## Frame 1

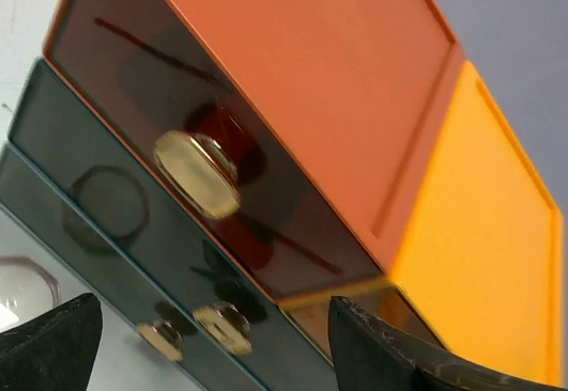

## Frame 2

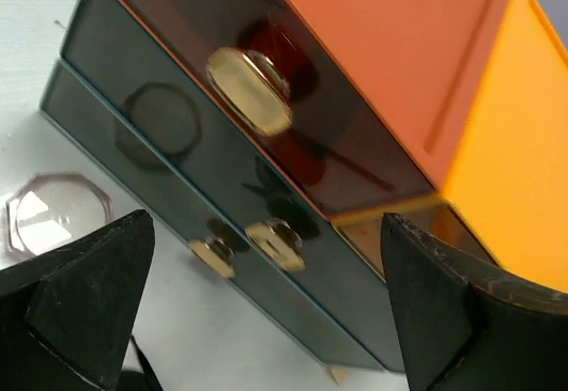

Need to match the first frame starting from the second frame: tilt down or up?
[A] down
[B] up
[B]
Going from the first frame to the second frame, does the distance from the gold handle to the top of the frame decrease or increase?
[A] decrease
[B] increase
[A]
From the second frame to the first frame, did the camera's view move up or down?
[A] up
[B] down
[A]
